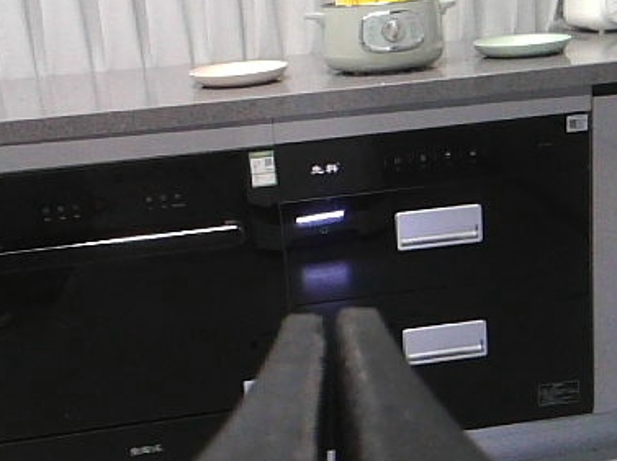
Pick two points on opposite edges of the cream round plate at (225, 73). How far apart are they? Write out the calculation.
Real span ~ 18.6 cm
Endpoints: (190, 73), (282, 73)
Apparent span = 282 - 190 = 92 px
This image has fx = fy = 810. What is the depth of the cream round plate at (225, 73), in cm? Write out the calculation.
Depth = focal length * real span / apparent span = 810 * 18.6 / 92 = 163.8 cm
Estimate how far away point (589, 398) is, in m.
1.628
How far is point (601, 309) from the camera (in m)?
1.583
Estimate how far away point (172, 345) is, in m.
1.484
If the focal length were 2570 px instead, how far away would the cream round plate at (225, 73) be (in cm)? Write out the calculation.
Depth = focal length * real span / apparent span = 2570 * 18.6 / 92 = 519.6 cm
